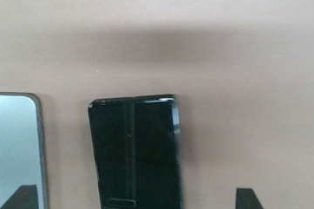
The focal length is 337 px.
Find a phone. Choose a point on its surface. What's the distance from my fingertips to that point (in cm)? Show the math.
Where the fingertips would meet: at (140, 195), depth ≈ 16.4 cm
Phone: at (140, 180), depth ≈ 28.6 cm
Forward = object depth - fingertip depth = 28.6 - 16.4 = 12.2 cm
Right of the fingertips ≈ -0.8 cm
Down from the fingertips ≈ 3.2 cm
Straight-line distance = √(forward² + right² + down²) = √(12.2² + (-0.8)² + 3.2²) = 12.6 cm
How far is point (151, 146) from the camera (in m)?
0.28
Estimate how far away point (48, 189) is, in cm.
30.5
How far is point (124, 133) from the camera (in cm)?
27.8
